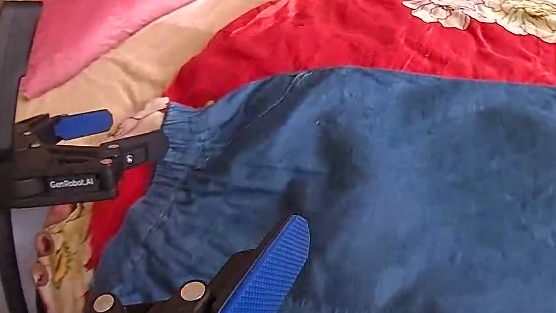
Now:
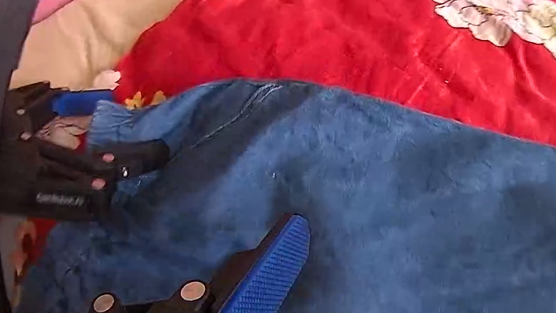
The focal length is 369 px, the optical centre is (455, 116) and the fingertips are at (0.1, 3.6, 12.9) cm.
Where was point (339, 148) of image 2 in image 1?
[360, 100]
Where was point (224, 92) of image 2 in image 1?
[269, 85]
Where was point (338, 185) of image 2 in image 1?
[363, 121]
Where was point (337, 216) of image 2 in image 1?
[365, 139]
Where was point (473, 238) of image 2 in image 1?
[459, 143]
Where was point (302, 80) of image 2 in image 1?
[324, 67]
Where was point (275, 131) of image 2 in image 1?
[315, 95]
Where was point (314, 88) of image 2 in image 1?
[335, 69]
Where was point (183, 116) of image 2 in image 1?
[240, 104]
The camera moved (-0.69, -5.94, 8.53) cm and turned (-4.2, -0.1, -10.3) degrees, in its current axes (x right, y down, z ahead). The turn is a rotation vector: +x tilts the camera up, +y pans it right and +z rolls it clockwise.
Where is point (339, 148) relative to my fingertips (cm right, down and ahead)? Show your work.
In image 1: (360, 100)
Lens distortion: small
Without the rotation = (360, 100) rotated by (4.2, 0.1, 10.3) degrees = (367, 56)
Parallax in y = 56 - 148 = -92 px
Pixels from centre = 56 - 116 = -60 px
Depth = (focal length · move down - pixels from centre · move ahead) / parallax = (369 · (-5.94) - (-60) · 8.53) / (-92) = (-2191.86 - (-511.8)) / (-92) = -1680.06 / (-92) = 18.3 cm
Right of the camera ≈ -6.0 cm
Down from the camera ≈ 1.6 cm
Offset = (right, down, depth) - fingertips = (-6.0, 1.6, 18.3) - (0.1, 3.6, 12.9) = (-6.1, -2.0, 5.4) cm
Between the fingers? no
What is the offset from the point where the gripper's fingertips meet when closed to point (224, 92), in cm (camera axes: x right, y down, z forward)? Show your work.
In image 1: (269, 85)
Lens distortion: too large to triangulate
Depth ≈ 18.5 cm
Right of the camera ≈ -13.5 cm
Down from the camera ≈ -1.4 cm
Offset = (right, down, depth) - fingertips = (-13.5, -1.4, 18.5) - (0.1, 3.6, 12.9) = (-13.6, -5.0, 5.6) cm
Between the fingers? no
